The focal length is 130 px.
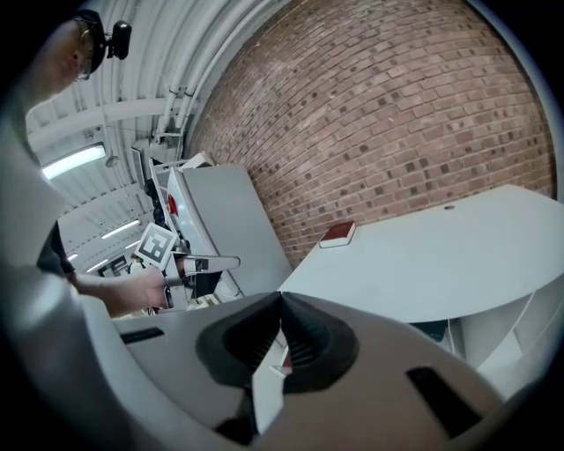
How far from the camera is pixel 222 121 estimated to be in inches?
40.71

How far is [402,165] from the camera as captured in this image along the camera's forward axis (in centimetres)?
49.3

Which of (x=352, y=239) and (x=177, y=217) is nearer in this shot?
(x=352, y=239)

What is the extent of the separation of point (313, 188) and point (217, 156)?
3.759 ft

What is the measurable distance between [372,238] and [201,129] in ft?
6.671

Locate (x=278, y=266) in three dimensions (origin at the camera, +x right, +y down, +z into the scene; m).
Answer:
(-0.045, 0.323, 1.030)

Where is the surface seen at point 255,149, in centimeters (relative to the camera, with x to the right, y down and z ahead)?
(-23.4, -61.1, 95.9)

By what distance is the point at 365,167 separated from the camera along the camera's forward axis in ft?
1.990

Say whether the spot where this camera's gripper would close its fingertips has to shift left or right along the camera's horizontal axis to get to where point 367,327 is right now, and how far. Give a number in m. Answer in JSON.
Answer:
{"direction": "right", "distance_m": 0.049}

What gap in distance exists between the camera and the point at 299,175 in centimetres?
84.6

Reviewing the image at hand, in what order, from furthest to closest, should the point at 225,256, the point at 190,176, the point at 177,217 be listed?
the point at 177,217
the point at 190,176
the point at 225,256

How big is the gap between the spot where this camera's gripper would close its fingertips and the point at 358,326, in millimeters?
70

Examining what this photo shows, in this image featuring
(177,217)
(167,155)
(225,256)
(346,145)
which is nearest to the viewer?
(225,256)

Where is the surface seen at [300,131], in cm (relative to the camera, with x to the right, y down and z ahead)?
(10.1, -58.2, 71.6)

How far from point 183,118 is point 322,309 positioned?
1984mm

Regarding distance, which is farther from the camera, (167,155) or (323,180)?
(167,155)

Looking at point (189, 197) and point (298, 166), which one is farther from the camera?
point (298, 166)

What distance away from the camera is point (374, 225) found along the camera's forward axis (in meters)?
0.649

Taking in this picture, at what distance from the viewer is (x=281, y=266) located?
105.2 centimetres

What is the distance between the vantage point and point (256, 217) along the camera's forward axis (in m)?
0.988

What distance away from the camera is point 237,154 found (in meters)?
1.087

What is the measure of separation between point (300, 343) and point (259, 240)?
90.0 centimetres

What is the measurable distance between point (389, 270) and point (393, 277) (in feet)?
0.099

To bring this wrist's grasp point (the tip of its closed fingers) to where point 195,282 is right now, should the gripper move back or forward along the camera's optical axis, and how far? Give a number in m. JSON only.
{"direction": "forward", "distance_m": 0.124}

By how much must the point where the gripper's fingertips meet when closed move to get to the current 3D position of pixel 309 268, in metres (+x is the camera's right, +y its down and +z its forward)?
(0.118, 0.134, 0.461)

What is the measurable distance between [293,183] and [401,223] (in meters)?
0.687

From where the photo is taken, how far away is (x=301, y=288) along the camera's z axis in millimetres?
455
